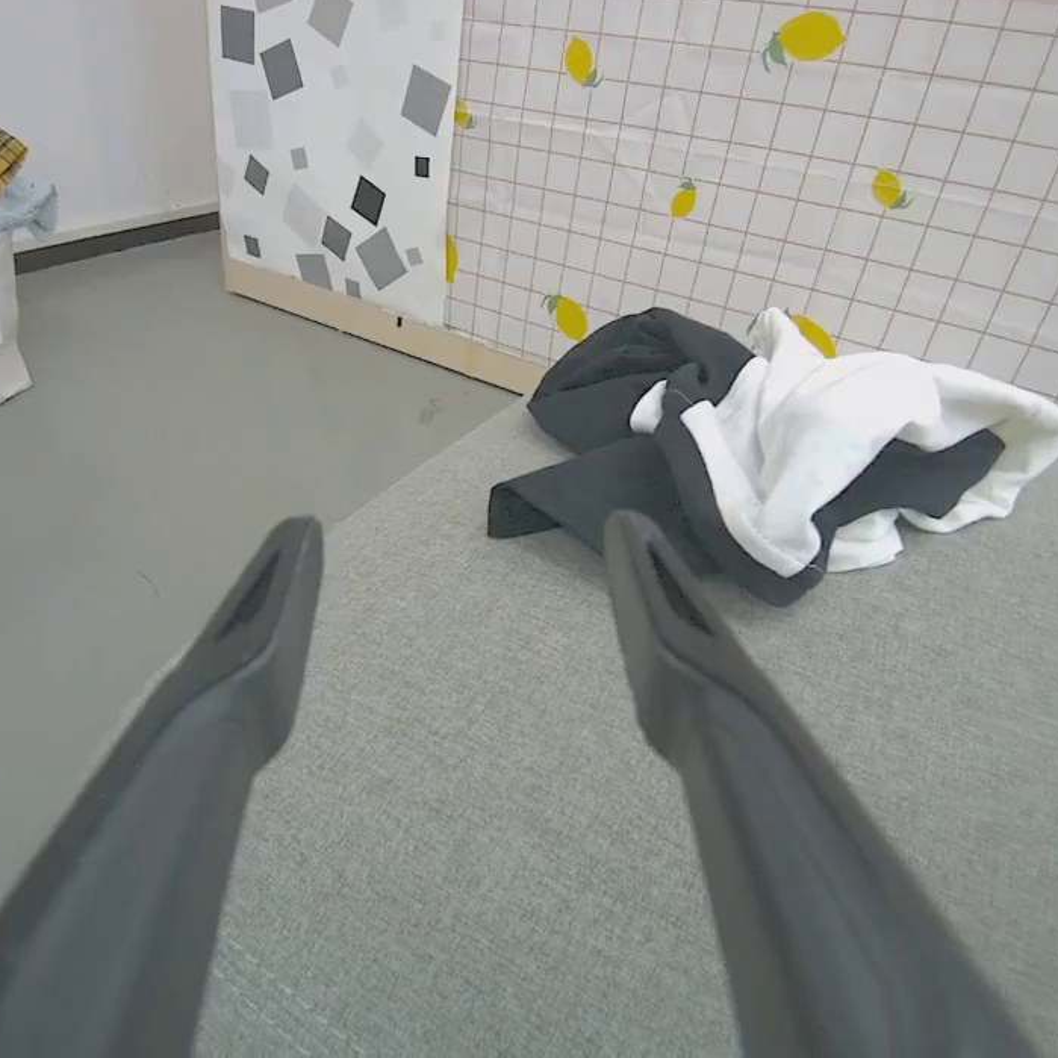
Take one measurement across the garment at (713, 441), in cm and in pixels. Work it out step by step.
Physical span ≈ 24.3 cm
Endpoints: (533, 398), (1005, 513)
Apparent span = √((1005 - 533)² + (513 - 398)²) = 486 px
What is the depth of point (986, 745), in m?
0.246
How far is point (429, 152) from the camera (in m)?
1.172
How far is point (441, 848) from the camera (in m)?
0.216
